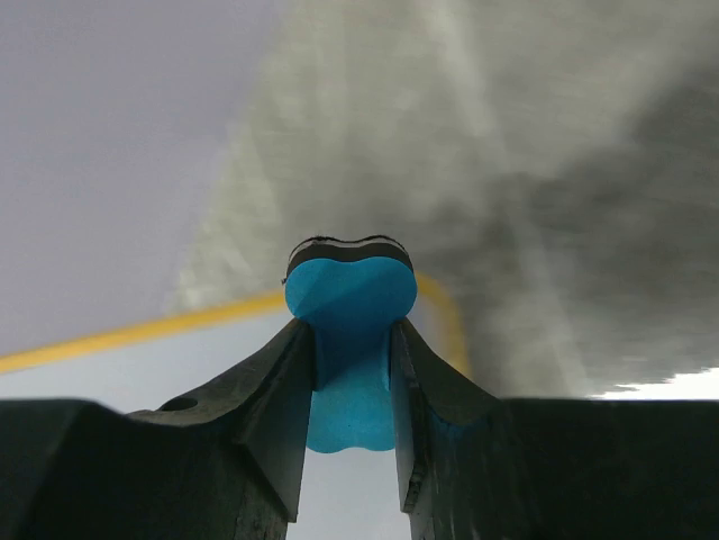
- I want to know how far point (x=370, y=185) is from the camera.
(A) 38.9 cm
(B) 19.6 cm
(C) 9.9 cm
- (B)
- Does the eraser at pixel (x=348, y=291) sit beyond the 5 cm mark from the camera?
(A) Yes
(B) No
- (A)
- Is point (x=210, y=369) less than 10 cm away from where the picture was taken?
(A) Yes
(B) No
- (B)
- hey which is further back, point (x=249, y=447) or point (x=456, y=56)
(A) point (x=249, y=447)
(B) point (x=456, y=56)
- (B)
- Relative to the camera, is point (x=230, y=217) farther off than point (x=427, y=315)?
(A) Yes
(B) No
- (A)
